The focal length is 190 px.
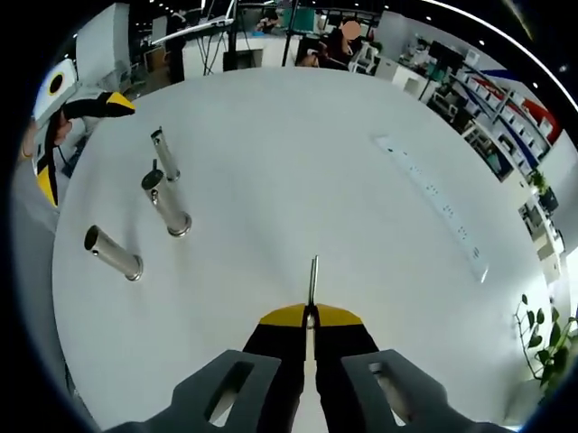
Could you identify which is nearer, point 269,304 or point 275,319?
point 275,319

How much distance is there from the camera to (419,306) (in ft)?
0.51

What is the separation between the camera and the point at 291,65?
151.4 centimetres

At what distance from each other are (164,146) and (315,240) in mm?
173

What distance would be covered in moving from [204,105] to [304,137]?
213mm

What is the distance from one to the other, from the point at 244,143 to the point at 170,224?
0.15 metres

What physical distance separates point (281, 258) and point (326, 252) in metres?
0.04

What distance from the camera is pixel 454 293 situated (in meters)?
0.17

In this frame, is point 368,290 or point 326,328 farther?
point 368,290

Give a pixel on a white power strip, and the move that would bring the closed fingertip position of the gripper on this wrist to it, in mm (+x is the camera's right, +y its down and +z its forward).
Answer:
(433, 203), offset (198, -88, 116)

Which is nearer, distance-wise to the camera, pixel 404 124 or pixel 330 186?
pixel 330 186

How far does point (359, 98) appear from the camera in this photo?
0.41m

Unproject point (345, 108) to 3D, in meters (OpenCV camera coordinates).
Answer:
(0.093, -0.236, 0.348)

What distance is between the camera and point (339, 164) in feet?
0.79

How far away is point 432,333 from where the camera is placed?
0.462 ft

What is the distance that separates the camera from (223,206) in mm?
179

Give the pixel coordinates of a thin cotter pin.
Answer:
(313, 280)

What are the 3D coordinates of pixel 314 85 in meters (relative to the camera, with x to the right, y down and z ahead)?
(0.035, -0.350, 0.405)

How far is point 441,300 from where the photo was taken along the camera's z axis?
16.2cm
